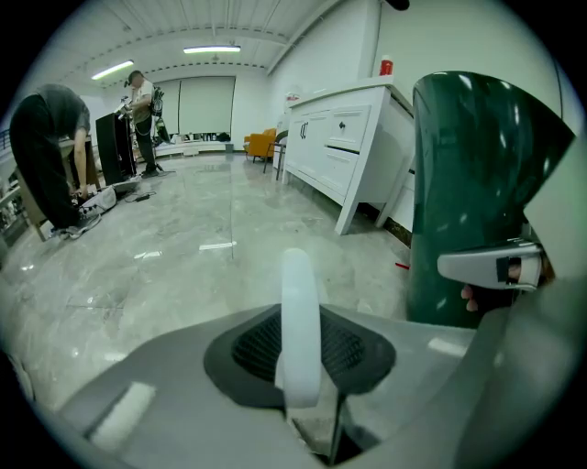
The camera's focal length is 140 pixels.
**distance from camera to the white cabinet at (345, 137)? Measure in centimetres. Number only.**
58

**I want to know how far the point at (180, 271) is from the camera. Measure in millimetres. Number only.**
393

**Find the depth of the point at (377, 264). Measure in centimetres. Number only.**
59

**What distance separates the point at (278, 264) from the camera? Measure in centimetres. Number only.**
51

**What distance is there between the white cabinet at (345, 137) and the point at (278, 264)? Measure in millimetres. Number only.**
673

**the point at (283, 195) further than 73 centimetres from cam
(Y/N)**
Y.

